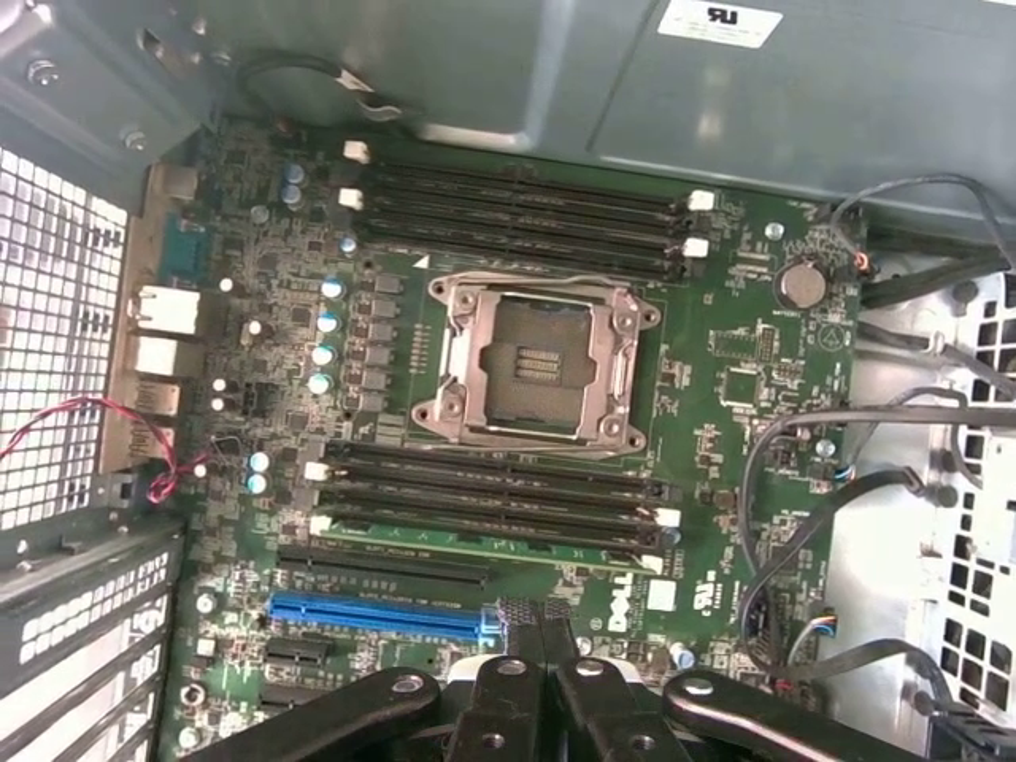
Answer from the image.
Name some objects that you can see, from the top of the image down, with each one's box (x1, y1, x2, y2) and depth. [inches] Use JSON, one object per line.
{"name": "black cable", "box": [235, 51, 403, 124], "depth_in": 10.0}
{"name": "green motherboard", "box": [160, 121, 859, 759], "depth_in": 10.9}
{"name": "black cable", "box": [830, 173, 1016, 270], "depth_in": 9.9}
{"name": "black RAM slot", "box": [360, 214, 684, 279], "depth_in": 10.9}
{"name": "black cable", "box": [860, 254, 1008, 310], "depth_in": 11.8}
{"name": "metal CPU socket", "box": [413, 271, 660, 459], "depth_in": 10.9}
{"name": "black cable", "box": [857, 321, 1016, 398], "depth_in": 11.1}
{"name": "black cable", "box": [843, 386, 983, 489], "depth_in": 10.1}
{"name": "black cable", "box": [737, 405, 1016, 679], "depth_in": 8.4}
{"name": "black RAM slot", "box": [324, 440, 670, 502], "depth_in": 10.4}
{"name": "black RAM slot", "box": [330, 464, 643, 513], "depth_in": 10.6}
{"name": "black RAM slot", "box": [319, 491, 662, 552], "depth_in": 10.7}
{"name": "black RAM slot", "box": [278, 545, 489, 589], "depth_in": 10.3}
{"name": "blue PCIe slot", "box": [268, 591, 497, 640], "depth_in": 10.4}
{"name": "black RAM slot", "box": [265, 637, 330, 667], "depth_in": 10.4}
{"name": "black RAM slot", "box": [259, 683, 327, 713], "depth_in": 10.4}

